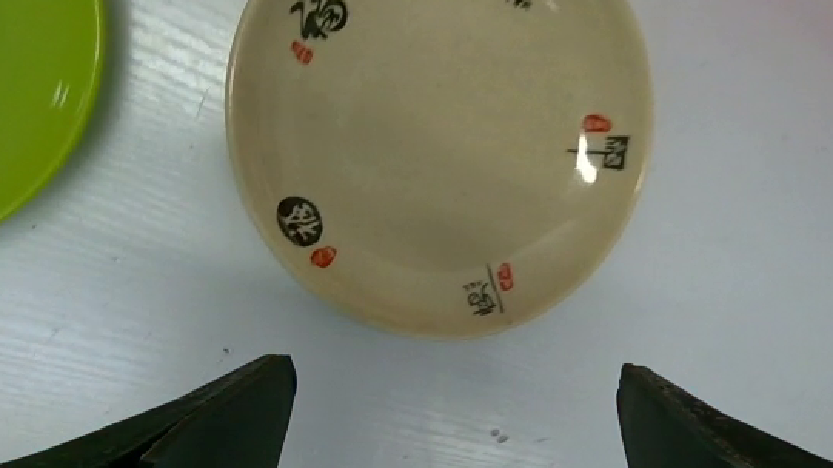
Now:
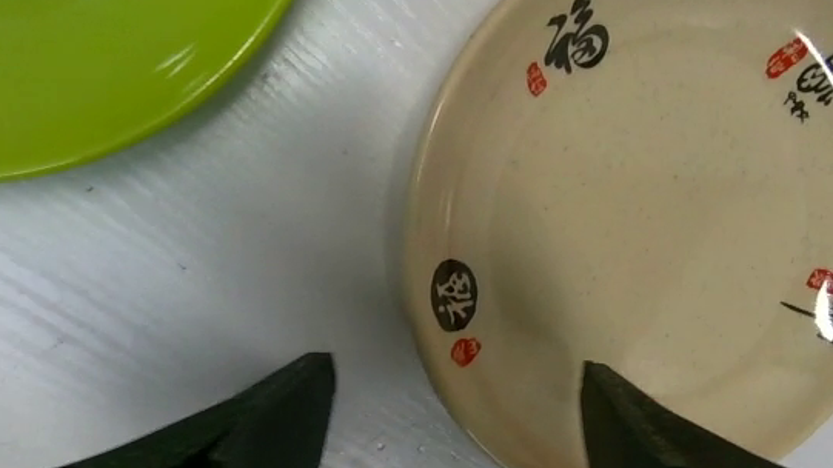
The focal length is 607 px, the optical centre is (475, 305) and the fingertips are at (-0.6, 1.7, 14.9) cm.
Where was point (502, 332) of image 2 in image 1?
[350, 236]
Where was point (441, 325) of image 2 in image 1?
[296, 244]
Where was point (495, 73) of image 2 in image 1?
[267, 59]
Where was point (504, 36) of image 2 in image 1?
[258, 33]
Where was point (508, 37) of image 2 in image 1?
[263, 33]
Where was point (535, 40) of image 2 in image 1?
[287, 26]
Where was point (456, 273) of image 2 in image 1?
[297, 205]
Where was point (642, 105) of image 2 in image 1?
[392, 41]
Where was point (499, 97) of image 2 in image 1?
[279, 74]
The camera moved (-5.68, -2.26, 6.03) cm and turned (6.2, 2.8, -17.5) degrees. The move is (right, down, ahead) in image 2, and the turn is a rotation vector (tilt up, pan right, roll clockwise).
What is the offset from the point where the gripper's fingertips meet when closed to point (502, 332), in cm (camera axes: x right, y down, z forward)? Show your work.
Same point in image 1: (350, 236)
Lens distortion: small
With the camera's turn undone = (350, 236) rotated by (-6.2, -2.8, 17.5) degrees = (337, 262)
Parallax in x = 337 - 502 = -165 px
Pixels from centre = 337 - 475 = -138 px
Depth = (focal length * move right - pixels from centre * move ahead) / parallax = (607 * (-5.68) - (-138) * 6.03) / (-165) = (-3447.76 - (-832.14)) / (-165) = -2615.62 / (-165) = 15.9 cm
Right of the camera = (x - centre x) * depth / focal length = (502 - 475) * 15.9 / 607 = 0.7 cm
Down from the camera = (y - centre y) * depth / focal length = (332 - 305) * 15.9 / 607 = 0.7 cm
Offset = (right, down, depth) - fingertips = (0.7, 0.7, 15.9) - (-0.6, 1.7, 14.9) = (1.3, -1.0, 1.0) cm
Between the fingers? maybe
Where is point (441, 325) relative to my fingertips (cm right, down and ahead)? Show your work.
Same point in image 1: (296, 244)
Lens distortion: small
With the camera's turn undone = (296, 244) rotated by (-6.2, -2.8, 17.5) degrees = (283, 253)
Parallax in x = 283 - 441 = -158 px
Pixels from centre = 283 - 475 = -192 px
Depth = (focal length * move right - pixels from centre * move ahead) / parallax = (607 * (-5.68) - (-192) * 6.03) / (-158) = (-3447.76 - (-1157.76)) / (-158) = -2290 / (-158) = 14.5 cm
Right of the camera = (x - centre x) * depth / focal length = (441 - 475) * 14.5 / 607 = -0.8 cm
Down from the camera = (y - centre y) * depth / focal length = (325 - 305) * 14.5 / 607 = 0.5 cm
Offset = (right, down, depth) - fingertips = (-0.8, 0.5, 14.5) - (-0.6, 1.7, 14.9) = (-0.2, -1.2, -0.4) cm
Between the fingers? maybe
